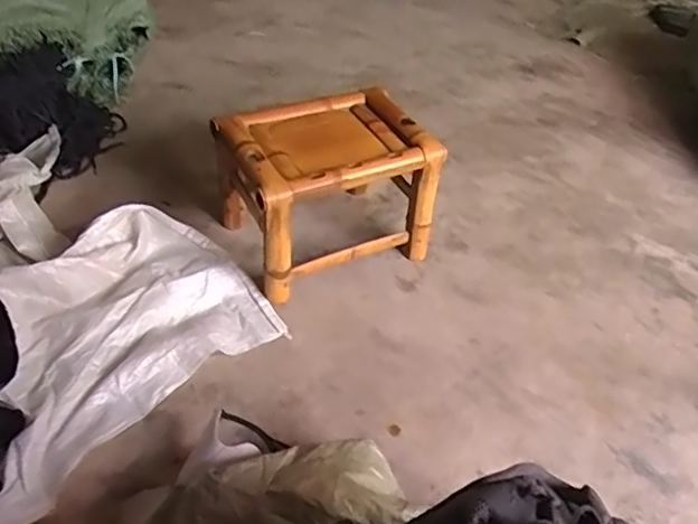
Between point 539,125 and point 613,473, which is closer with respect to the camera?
point 613,473

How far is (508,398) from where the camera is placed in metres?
1.049

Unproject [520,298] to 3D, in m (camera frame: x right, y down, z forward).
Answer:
(0.354, 0.075, 1.282)

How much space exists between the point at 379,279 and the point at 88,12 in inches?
42.98

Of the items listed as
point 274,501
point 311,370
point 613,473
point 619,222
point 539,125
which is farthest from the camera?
point 539,125

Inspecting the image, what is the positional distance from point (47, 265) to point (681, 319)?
3.951ft

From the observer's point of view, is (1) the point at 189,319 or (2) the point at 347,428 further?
(1) the point at 189,319

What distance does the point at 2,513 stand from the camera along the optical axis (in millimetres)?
826

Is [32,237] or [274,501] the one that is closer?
[274,501]

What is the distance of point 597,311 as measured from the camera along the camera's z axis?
1.255 m

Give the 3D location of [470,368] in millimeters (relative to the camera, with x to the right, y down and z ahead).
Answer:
(218, 192, 1117)

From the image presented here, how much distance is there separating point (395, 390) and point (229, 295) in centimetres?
36.2

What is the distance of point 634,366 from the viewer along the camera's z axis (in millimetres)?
1140

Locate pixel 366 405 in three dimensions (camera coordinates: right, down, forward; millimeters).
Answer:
(29, 241, 1045)

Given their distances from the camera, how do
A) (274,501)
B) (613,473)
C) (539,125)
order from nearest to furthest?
1. (274,501)
2. (613,473)
3. (539,125)

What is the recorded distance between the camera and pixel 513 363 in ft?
3.697

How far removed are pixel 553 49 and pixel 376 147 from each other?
53.84 inches

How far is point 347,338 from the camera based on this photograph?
115.9cm

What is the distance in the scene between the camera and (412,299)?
48.52 inches

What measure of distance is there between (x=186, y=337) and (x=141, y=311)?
111 millimetres

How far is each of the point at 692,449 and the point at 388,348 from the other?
0.523 meters

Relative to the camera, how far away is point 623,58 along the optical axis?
2216mm

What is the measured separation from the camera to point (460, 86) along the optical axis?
1.987 m
